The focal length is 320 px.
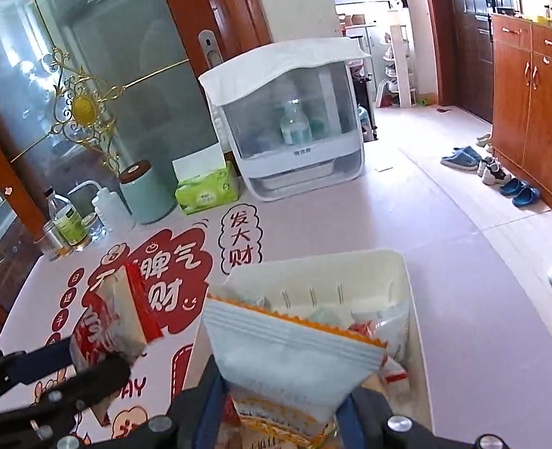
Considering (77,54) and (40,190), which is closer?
(77,54)

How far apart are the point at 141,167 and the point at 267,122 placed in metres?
0.325

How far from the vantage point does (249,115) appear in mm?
554

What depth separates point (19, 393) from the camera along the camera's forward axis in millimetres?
419

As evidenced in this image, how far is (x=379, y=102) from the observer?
9.660 ft

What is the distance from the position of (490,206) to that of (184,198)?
5.291ft

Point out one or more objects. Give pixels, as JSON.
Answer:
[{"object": "bin", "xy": [404, 282]}]

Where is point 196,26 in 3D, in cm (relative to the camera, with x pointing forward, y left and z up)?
(59.1, 17.1, 44.8)

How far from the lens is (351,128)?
580mm

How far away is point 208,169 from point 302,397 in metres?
0.654

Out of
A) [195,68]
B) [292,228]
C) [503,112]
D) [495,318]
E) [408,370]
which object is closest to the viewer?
[408,370]

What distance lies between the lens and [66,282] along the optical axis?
2.172 ft

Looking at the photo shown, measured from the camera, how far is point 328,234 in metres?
0.536

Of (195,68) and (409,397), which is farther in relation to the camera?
(195,68)

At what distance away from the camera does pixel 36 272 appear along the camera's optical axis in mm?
765

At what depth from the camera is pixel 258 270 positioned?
39.8 centimetres

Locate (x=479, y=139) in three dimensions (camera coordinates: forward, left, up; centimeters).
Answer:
(201.6, -152.9, 71.7)

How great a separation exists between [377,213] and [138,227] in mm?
559
